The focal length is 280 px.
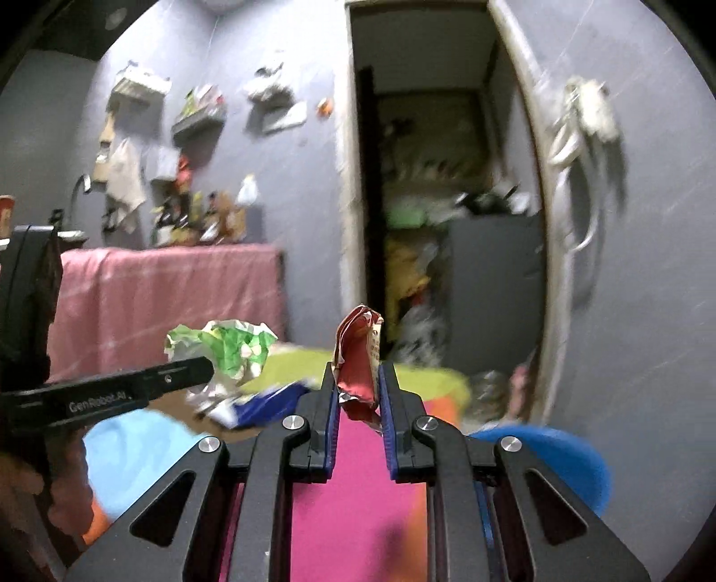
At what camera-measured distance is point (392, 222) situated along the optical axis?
1.93 meters

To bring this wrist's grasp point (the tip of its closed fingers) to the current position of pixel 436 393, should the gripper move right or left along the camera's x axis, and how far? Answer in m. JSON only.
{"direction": "right", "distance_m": 0.101}

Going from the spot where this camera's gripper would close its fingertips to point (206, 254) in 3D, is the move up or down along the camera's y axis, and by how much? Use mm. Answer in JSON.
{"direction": "up", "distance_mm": 134}

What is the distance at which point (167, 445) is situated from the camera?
0.23 m

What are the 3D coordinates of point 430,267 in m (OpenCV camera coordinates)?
(0.506, -0.206, 1.804)

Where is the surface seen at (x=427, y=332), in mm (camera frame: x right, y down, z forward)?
(459, 216, 1707)

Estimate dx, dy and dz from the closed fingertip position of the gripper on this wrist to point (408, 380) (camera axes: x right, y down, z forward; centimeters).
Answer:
(7.7, 8.4, 25.9)

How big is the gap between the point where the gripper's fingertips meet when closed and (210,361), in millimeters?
97

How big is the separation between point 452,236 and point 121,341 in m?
1.17

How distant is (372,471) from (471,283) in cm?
105.2

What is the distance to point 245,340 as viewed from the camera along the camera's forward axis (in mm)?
171

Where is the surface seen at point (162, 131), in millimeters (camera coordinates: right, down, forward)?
(-830, -717, 798)

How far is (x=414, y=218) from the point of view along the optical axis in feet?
6.15

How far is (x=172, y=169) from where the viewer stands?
84.1 cm

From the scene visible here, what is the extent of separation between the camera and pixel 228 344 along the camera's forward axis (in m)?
0.16

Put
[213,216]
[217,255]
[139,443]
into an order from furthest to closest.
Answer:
[213,216], [217,255], [139,443]

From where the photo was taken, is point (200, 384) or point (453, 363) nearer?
point (200, 384)

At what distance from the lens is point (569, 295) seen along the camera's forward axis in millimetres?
698

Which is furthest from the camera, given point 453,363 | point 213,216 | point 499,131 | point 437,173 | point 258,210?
point 437,173

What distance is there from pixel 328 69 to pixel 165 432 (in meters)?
1.16

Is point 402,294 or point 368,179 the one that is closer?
point 368,179

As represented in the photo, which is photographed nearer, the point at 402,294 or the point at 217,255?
the point at 217,255

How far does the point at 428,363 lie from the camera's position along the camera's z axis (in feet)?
5.16

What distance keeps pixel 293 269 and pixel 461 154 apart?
1.70 m

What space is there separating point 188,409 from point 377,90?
2407 mm

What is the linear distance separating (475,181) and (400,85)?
1.00 metres

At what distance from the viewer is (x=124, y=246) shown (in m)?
0.70
